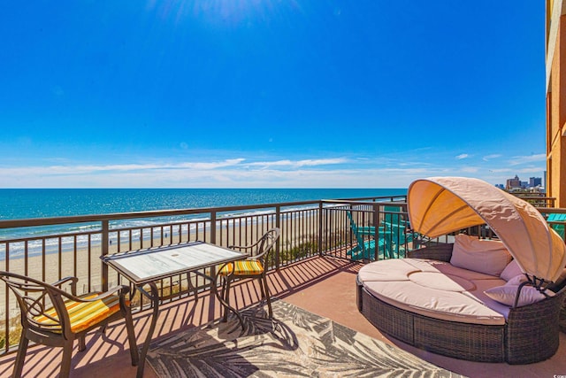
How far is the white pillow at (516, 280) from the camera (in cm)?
200.2
